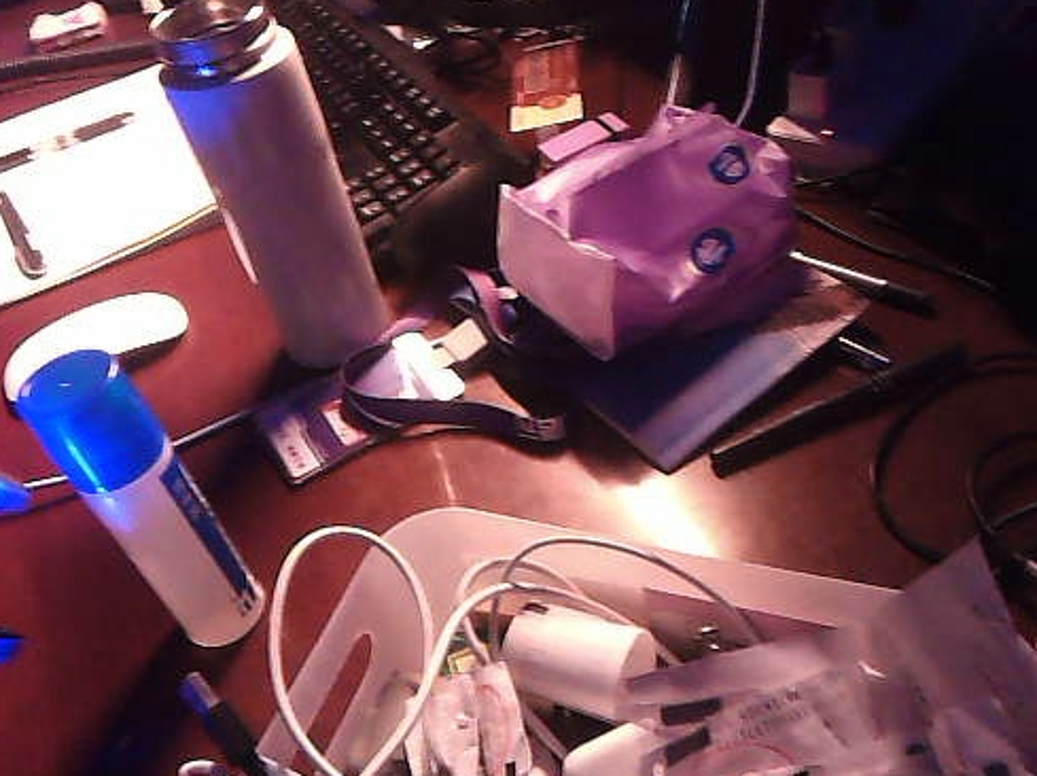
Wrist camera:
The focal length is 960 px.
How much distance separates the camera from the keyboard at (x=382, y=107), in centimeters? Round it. around 71 cm
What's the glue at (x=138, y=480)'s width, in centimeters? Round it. around 4 cm
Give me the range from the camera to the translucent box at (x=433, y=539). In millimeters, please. around 356 mm
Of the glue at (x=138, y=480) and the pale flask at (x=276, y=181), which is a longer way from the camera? the pale flask
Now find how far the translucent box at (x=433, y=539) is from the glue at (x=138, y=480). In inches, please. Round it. around 5 in
